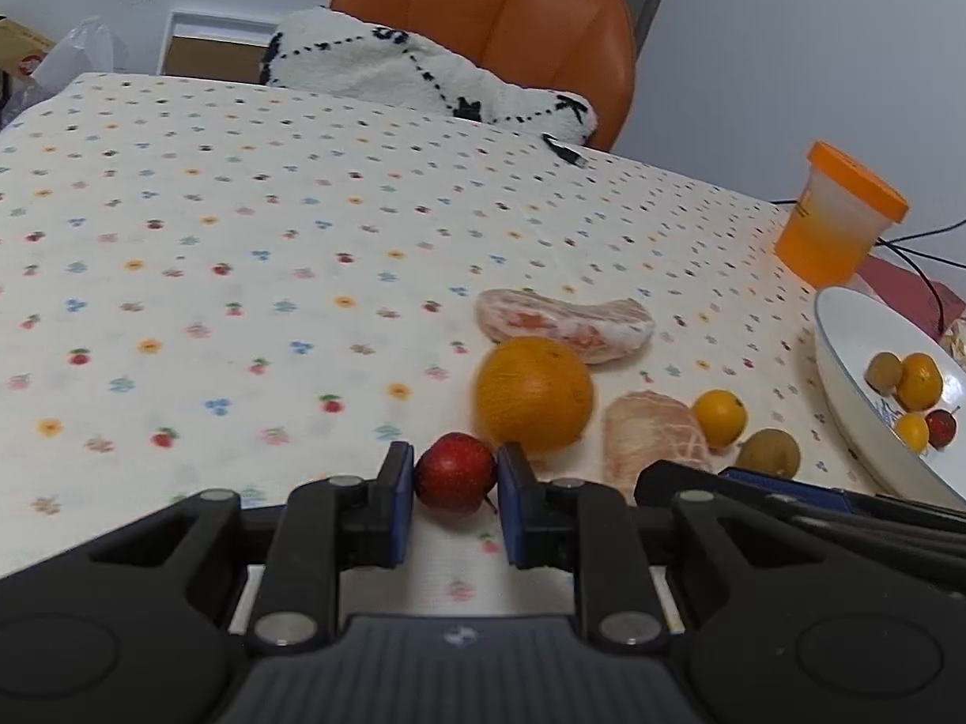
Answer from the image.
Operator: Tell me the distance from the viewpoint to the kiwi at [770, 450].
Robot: ~20.5cm.
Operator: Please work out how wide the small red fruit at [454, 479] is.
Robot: ~1.9cm.
